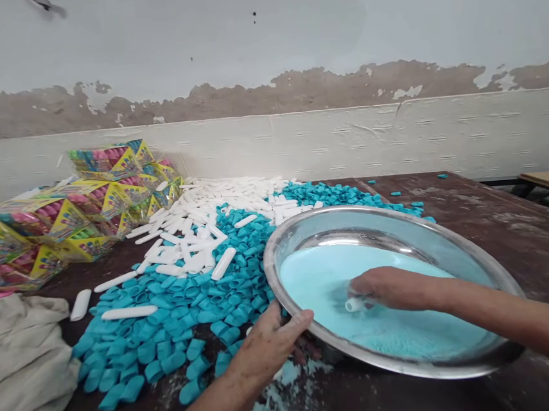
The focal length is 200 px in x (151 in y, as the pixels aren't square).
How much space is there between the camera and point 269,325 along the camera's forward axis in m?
0.246

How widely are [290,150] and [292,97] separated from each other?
0.812 ft

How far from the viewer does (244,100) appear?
0.716 meters

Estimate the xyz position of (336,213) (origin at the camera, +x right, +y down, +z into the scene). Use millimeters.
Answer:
(151, 27, 498)

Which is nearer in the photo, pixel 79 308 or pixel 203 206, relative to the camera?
pixel 79 308

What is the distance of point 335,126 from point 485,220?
63.6cm

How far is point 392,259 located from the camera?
43.1 cm

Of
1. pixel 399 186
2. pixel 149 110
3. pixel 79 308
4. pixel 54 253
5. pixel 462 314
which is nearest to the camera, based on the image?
pixel 462 314

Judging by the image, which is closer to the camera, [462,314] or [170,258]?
[462,314]

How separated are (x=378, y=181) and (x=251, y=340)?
94.0 cm

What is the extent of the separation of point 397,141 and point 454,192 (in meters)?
0.344

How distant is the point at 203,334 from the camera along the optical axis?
34.4cm

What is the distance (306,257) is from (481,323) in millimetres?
266

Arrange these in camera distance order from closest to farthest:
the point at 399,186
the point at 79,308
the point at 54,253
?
the point at 79,308 → the point at 54,253 → the point at 399,186

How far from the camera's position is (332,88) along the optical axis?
712 mm

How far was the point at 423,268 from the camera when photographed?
400 millimetres

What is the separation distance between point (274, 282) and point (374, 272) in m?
0.148

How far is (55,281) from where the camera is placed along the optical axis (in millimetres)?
497

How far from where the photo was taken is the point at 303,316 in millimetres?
256

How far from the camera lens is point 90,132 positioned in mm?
761

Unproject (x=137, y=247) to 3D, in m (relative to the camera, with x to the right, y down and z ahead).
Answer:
(-0.412, 0.168, 0.584)

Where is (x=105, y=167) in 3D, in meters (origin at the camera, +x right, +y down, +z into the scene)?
(-0.474, -0.140, 0.541)

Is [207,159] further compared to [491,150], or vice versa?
[491,150]
